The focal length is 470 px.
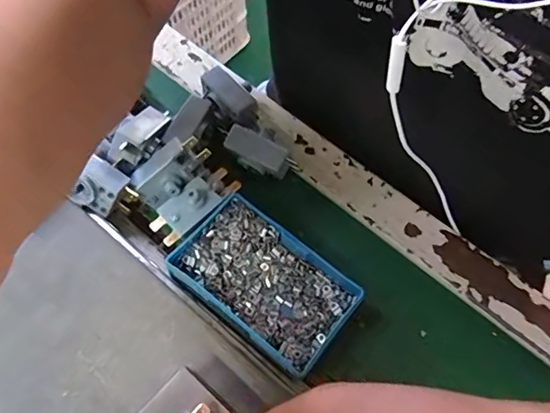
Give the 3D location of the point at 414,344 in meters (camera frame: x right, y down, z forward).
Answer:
(0.096, 0.095, 0.318)

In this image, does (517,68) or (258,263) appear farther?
(258,263)

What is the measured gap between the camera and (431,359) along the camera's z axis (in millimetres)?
311

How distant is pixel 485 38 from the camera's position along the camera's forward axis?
0.761 ft

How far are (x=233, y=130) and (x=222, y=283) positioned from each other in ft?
0.369

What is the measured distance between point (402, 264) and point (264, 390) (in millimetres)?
147

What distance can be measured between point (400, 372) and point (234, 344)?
0.366ft

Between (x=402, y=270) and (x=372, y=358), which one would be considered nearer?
(x=372, y=358)

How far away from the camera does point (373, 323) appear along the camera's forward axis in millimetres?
326

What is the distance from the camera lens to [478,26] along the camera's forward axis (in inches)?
9.05

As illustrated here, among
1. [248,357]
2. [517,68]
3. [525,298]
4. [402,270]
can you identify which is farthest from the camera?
[402,270]

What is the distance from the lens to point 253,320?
307 mm

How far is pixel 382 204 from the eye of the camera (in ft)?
1.145

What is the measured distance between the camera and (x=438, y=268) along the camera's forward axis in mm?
329

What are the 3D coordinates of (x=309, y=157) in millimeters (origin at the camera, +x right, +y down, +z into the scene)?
(27, -38, 366)

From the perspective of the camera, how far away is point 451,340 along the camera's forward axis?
0.321 m

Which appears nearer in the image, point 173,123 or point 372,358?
point 372,358

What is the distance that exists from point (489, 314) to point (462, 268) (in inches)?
1.38

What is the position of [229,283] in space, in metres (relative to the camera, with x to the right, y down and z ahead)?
(-0.030, 0.052, 0.316)

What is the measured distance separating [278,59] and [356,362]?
8.69 inches

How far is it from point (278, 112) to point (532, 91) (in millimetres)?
197

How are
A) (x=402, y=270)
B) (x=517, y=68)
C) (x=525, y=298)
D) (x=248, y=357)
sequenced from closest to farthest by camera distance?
(x=517, y=68) → (x=248, y=357) → (x=525, y=298) → (x=402, y=270)

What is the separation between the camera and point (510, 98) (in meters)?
0.249
